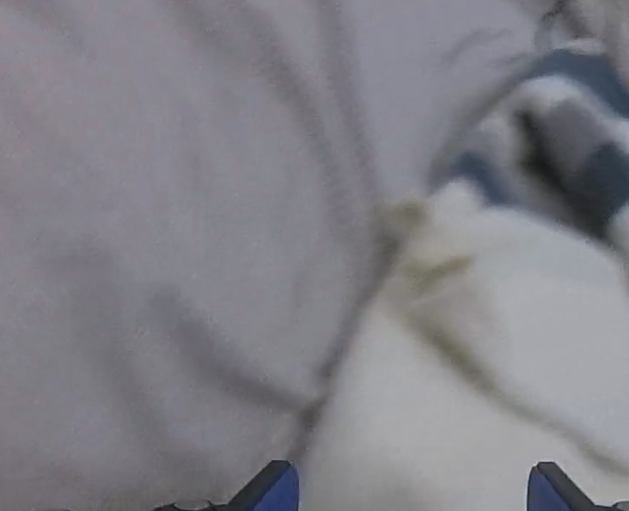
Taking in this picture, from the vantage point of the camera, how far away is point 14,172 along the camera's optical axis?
0.718ft

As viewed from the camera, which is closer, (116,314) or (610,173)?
(116,314)

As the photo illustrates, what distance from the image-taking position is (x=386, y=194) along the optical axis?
0.310m

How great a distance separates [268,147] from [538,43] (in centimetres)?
36.0

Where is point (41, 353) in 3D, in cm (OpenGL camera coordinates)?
(-8.9, -2.9, -19.3)

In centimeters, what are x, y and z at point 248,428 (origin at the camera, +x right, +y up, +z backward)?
(-2.4, -5.9, -21.6)

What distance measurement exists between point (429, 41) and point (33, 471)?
0.361 m

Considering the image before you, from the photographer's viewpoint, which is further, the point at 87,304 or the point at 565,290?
the point at 565,290

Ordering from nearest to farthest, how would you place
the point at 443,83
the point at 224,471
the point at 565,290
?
the point at 224,471
the point at 565,290
the point at 443,83

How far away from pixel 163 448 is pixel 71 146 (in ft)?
0.402

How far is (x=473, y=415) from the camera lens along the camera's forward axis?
0.786ft

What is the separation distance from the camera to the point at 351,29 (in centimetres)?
37.0

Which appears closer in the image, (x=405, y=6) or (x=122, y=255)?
(x=122, y=255)

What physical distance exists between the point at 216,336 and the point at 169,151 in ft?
0.280

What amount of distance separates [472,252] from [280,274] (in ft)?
0.313

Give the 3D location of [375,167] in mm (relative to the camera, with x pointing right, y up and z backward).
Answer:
(30, 44, -316)

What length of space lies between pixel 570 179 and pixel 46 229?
28.3cm

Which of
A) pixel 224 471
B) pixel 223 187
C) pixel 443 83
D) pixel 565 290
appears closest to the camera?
pixel 224 471

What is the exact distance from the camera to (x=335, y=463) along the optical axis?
0.211 meters

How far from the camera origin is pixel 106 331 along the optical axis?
207 millimetres

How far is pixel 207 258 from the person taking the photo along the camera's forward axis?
247mm

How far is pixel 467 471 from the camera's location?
0.223m

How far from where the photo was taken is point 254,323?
242 mm
